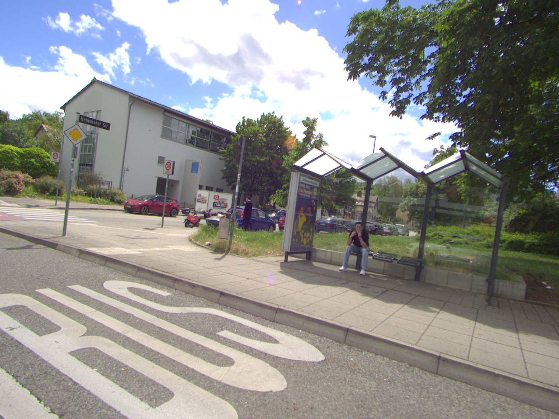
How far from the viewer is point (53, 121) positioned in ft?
187

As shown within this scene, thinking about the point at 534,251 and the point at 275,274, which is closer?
the point at 275,274

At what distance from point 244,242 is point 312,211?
2.55 metres

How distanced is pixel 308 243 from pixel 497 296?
182 inches

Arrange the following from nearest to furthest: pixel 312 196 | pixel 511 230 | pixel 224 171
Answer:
pixel 312 196, pixel 511 230, pixel 224 171

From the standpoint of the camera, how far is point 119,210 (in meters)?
25.2

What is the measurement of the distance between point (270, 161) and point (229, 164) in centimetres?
570

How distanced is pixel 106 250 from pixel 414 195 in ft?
102

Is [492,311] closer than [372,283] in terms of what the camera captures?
Yes

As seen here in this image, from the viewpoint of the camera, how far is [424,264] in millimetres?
8682

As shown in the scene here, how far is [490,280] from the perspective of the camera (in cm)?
780

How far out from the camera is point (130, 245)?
8.86 meters

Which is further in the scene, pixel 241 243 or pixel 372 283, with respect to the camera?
pixel 241 243

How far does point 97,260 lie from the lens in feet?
22.6

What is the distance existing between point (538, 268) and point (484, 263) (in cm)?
146

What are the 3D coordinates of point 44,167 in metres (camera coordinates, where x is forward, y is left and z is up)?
(32.64, 22.71, 3.90)

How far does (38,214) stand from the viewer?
16131 millimetres

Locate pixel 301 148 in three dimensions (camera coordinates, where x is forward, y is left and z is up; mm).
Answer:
(17347, -1088, 2940)

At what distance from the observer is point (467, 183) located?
39.1 feet

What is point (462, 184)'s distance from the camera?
45.0 feet

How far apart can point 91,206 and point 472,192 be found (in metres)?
23.9

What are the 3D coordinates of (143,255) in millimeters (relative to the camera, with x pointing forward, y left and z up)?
(7435, 2989, -980)

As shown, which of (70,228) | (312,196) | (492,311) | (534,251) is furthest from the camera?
(534,251)
